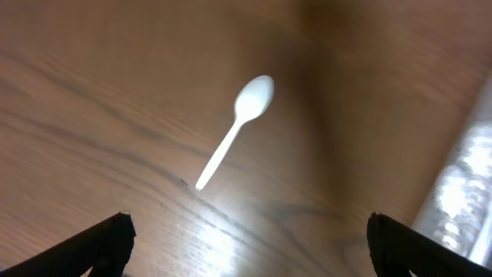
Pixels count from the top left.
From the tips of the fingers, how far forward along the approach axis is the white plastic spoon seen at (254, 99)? Approximately 24.0 cm.
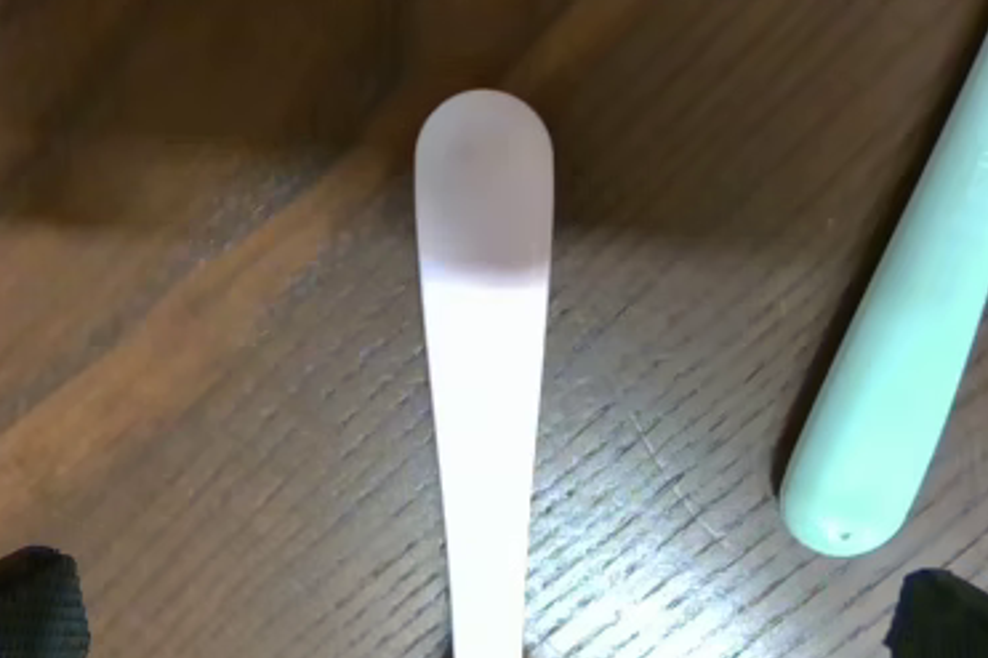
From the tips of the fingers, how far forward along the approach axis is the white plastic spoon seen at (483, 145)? Approximately 6.4 cm.
